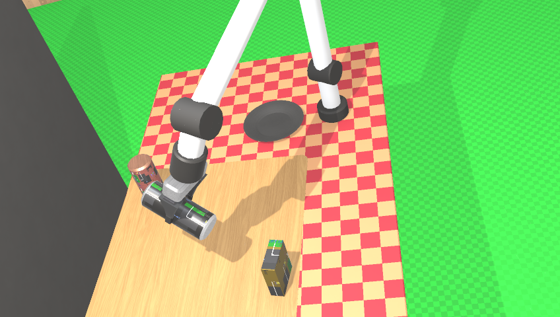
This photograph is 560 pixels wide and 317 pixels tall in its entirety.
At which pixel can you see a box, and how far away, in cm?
(277, 267), 115.8 cm

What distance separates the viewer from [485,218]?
216.1cm

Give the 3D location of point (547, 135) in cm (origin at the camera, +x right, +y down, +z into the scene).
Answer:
(99.4, -8.5, 236.4)

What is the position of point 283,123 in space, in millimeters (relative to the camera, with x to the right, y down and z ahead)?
(9, -86, 1557)

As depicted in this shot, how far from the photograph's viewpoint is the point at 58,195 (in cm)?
175.4

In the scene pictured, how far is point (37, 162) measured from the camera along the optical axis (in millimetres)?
1672

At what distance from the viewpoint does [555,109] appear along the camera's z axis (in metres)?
2.451

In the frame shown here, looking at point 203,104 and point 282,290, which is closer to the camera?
point 203,104

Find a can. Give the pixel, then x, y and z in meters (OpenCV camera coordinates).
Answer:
(183,214), at (-0.170, 0.100, 1.129)

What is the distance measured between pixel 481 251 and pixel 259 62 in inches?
37.80

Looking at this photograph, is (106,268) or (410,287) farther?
(410,287)

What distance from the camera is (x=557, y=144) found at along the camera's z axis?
2.325 meters

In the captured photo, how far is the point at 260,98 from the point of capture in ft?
5.423

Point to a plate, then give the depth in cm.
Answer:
(273, 121), 157.1 cm

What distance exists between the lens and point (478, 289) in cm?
197.6

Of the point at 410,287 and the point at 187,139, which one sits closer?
the point at 187,139

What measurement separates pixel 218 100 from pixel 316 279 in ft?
1.380

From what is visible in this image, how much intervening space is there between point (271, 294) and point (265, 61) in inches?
30.34

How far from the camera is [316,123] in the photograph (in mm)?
1535

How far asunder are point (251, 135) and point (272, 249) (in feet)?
1.395
